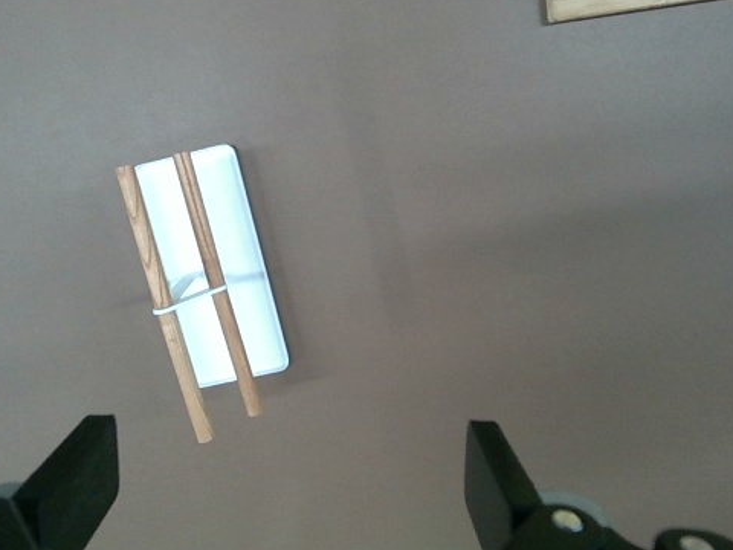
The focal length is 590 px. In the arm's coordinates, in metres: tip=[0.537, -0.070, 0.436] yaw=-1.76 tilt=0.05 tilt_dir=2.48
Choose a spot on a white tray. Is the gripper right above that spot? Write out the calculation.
White tray: at (237, 254)
Spot straight below the gripper: (329, 235)
Offset right in the picture ≈ -0.092 m
Offset up in the picture ≈ -0.018 m
Picture right, in the arm's axes = (cos(yaw), sin(yaw)) = (cos(-1.76), sin(-1.76)) = (-0.188, -0.982)
Picture up, in the arm's axes = (-sin(yaw), cos(yaw)) = (0.982, -0.188)
Move = offset right * picture right + offset up * picture up = -0.092 * (-0.188, -0.982) + (-0.018) * (0.982, -0.188) = (0.000, 0.094) m
New position = tip + move = (0.537, -0.070) + (0.000, 0.094) = (0.537, 0.024) m
Length of the move = sqrt(0.000^2 + 0.094^2) = 0.094 m
Lined up (within 0.02 m)? 0.094 >= 0.02, so no
